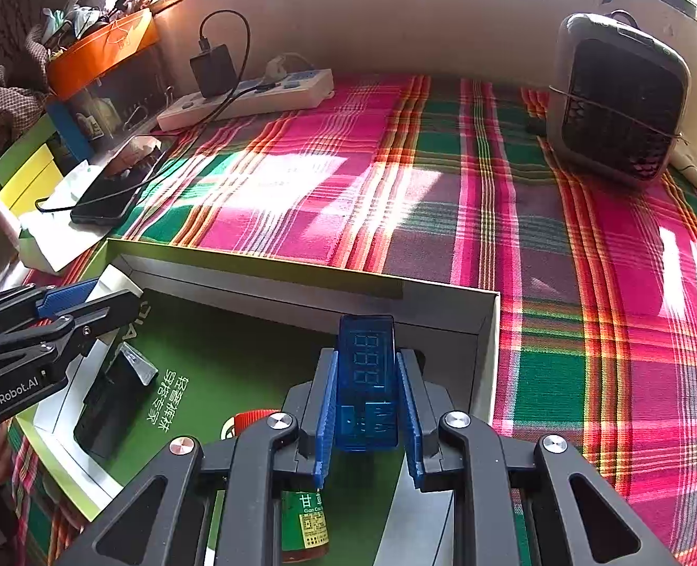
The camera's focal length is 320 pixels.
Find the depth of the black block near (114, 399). 12.4 cm from the camera.
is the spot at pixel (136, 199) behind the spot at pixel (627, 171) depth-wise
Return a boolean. True
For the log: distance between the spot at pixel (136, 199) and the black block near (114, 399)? Around 22.3 cm.
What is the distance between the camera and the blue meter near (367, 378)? Close to 11.5 cm.
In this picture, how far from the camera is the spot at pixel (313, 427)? It's roughly 7.5 cm from the lens.
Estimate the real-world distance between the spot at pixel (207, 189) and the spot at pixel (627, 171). Straight line: 35.3 cm.
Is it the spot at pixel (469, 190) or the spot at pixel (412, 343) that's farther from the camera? It would be the spot at pixel (469, 190).
